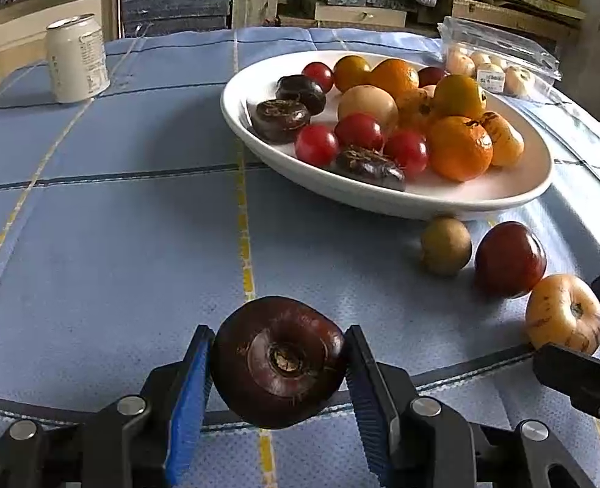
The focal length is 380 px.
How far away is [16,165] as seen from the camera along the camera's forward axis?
23.3cm

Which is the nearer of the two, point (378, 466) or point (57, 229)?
point (378, 466)

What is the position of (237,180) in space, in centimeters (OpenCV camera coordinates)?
(-4.0, -4.0, 23.4)

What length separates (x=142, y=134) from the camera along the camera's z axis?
0.274 meters

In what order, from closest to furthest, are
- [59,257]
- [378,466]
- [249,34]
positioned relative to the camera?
[378,466] → [59,257] → [249,34]

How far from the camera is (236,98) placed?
0.255 m

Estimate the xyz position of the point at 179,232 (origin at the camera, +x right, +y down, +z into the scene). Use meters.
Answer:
(-0.065, -0.006, 0.197)

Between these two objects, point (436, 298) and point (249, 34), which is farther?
point (249, 34)

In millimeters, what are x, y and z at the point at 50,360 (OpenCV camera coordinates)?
(-109, 52, 133)

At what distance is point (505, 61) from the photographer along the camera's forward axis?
43.8 cm

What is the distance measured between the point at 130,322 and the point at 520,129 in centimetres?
31.9

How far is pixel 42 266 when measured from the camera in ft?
0.556

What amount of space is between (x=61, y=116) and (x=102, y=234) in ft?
0.652

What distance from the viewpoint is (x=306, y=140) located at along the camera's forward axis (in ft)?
0.711

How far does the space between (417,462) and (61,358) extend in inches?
5.73

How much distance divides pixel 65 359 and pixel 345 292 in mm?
133

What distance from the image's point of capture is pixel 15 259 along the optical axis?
17.0 centimetres

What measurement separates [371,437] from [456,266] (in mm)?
117

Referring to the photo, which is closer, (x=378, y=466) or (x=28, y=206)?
(x=378, y=466)

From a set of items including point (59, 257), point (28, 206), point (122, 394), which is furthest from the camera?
point (28, 206)

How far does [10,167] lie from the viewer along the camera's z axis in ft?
0.758

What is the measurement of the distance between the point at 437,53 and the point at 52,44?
0.532 m

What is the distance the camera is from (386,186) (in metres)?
0.189
